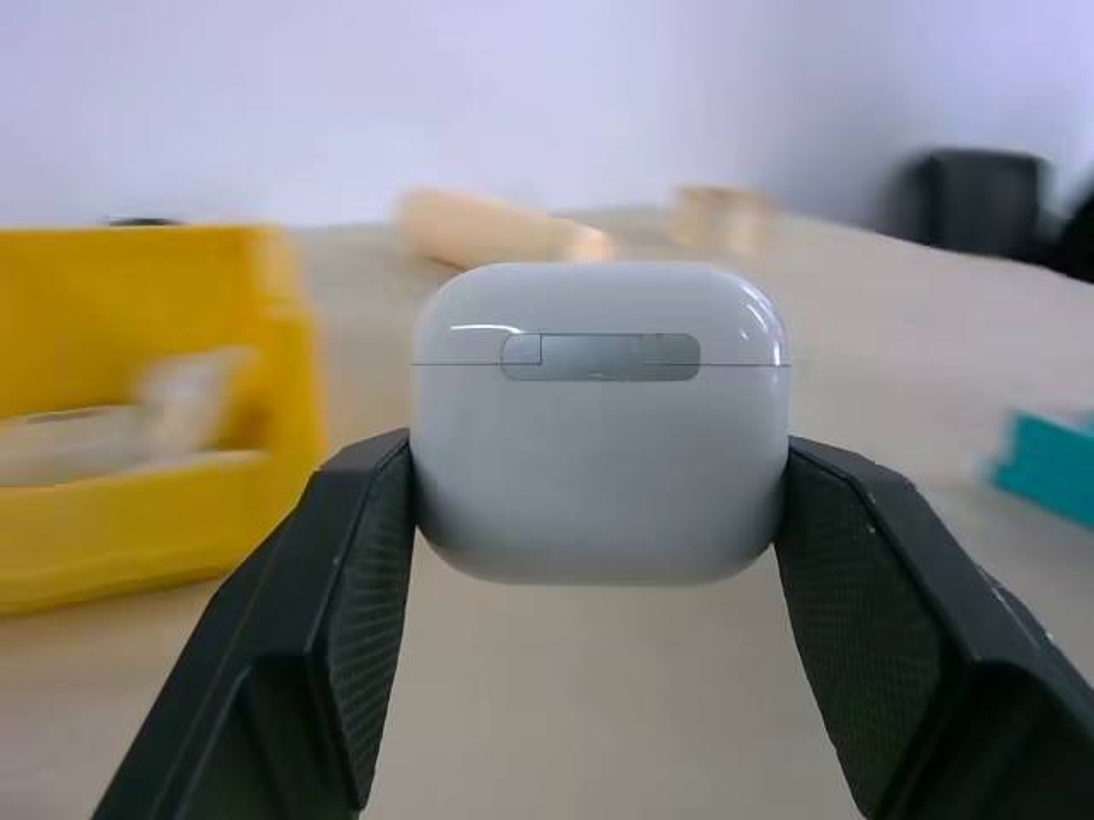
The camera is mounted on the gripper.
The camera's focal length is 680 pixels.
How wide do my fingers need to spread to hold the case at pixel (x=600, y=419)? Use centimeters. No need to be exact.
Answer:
5 cm
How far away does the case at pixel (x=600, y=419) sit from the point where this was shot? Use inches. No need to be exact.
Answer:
3 in
